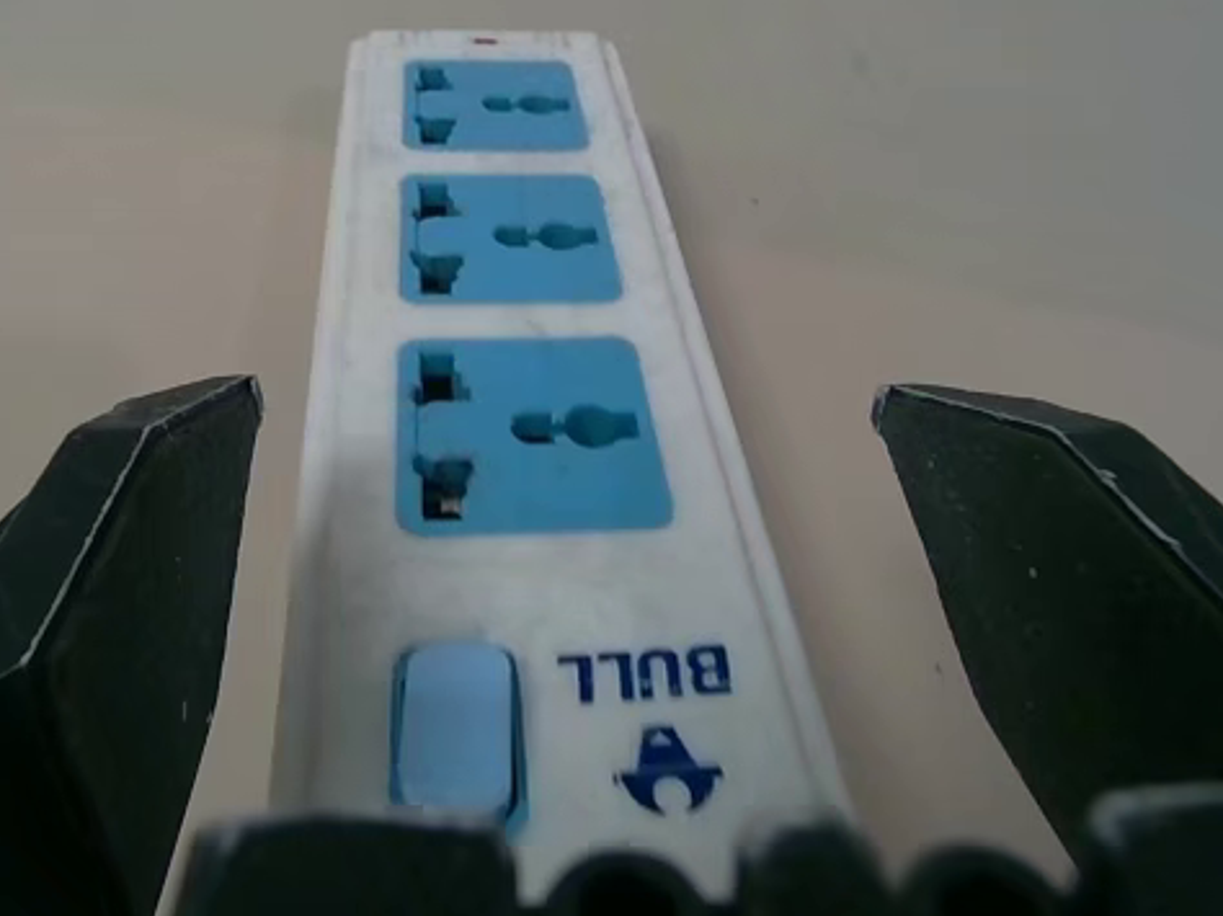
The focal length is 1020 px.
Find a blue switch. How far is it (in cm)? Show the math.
Pixel: (460, 728)
Opposite edges: (390, 735), (522, 735)
Size in pixels = 522 − 390 = 132 px
Real size ≈ 1.3 cm
Distance = focal length × real size ÷ size in pixels = 1020 × 1.3 ÷ 132 = 10.0 cm
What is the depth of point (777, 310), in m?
0.189
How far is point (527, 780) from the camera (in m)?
0.094
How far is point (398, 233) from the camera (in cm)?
15.5
